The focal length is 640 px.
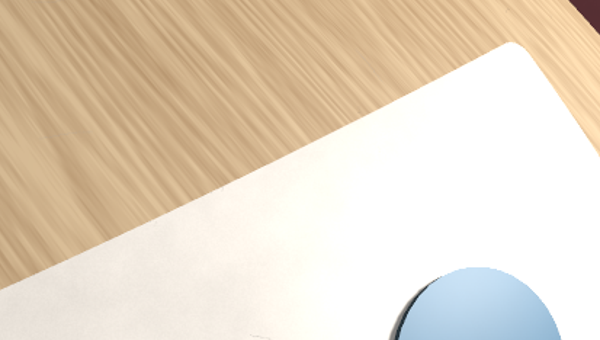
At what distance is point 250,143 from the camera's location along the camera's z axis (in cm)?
26.4

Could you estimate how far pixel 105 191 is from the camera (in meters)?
0.234

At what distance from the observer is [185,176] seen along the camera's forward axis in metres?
0.248

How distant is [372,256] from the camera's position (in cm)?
26.3

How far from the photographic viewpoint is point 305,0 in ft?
1.001

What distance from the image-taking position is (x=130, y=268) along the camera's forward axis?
0.741 ft

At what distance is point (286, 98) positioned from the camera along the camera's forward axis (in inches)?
10.98

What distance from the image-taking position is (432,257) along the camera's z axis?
273mm

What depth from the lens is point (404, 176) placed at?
284 mm
